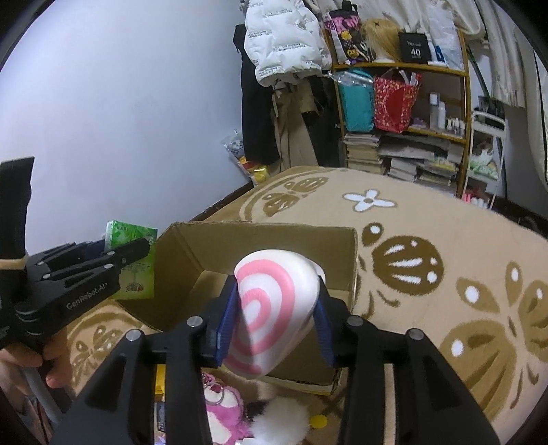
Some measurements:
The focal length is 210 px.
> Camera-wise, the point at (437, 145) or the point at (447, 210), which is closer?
The point at (447, 210).
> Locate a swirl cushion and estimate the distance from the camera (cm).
(274, 308), 10 centimeters
